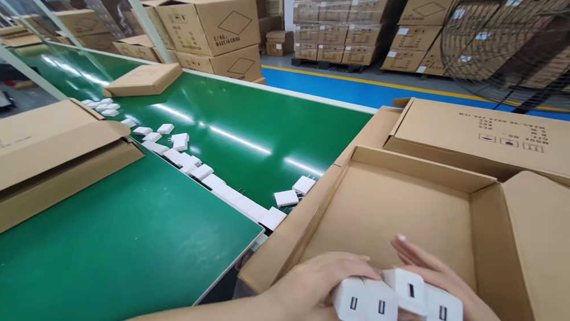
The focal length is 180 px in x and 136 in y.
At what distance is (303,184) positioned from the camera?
1.412ft

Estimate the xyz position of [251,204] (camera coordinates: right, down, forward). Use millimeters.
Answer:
(-73, 124, 393)

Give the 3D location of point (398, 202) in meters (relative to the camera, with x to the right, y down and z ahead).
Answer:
(0.225, 0.110, 0.398)

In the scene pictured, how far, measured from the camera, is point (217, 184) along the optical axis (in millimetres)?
433

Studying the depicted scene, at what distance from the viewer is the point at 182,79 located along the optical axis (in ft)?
3.588

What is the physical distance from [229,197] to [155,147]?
0.343 m

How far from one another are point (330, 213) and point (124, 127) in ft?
1.690

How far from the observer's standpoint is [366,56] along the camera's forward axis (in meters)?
2.092

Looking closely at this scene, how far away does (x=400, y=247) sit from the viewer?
0.755 feet

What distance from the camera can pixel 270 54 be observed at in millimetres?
3050

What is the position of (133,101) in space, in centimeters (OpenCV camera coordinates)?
(-83.3, -42.8, 89.5)

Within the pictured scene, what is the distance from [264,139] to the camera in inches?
56.17

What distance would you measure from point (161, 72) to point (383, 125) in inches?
42.99

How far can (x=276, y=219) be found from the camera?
0.374 meters

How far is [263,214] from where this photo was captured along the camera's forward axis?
38.0cm

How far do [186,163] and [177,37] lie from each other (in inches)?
41.63
